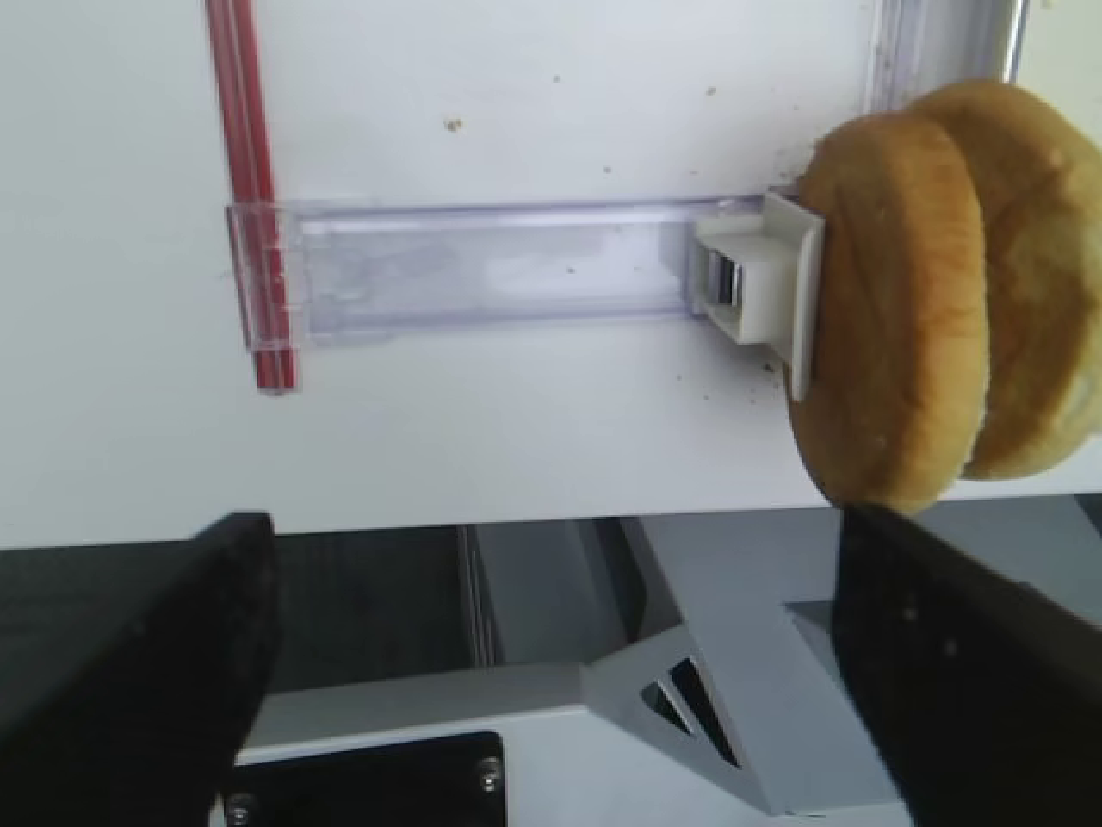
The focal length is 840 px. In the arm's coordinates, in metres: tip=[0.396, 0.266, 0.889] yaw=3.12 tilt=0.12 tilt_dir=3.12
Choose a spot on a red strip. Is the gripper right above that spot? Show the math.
Red strip: pixel (235, 50)
Spot straight below the gripper: (500, 312)
Offset right in the picture ≈ -0.061 m
Offset up in the picture ≈ 0.068 m
Picture right, in the arm's axes = (cos(yaw), sin(yaw)) = (cos(3.12), sin(3.12)) = (-1.000, 0.022)
Picture up, in the arm's axes = (-sin(yaw), cos(yaw)) = (-0.022, -1.000)
Move = offset right × picture right + offset up × picture up = -0.061 × (-1.000, 0.022) + 0.068 × (-0.022, -1.000) = (0.060, -0.069) m
Target = tip + move = (0.396, 0.266) + (0.060, -0.069) = (0.456, 0.197) m
Distance to move = √(0.060² + (-0.069)²) = 0.091 m
Lined up (within 0.02 m)? 0.091 ≥ 0.02, so no
